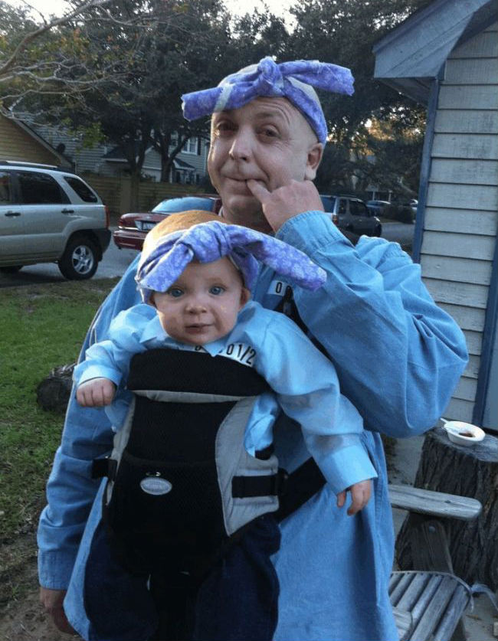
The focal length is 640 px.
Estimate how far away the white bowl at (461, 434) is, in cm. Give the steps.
Edges: (442, 427), (485, 434)
True span ≈ 23.5 cm
Span in pixels = √((485 − 442)² + (434 − 427)²) = 44 px
Distance = focal length × true span ÷ span in pixels = 640 × 23.5 ÷ 44 = 341.8 cm
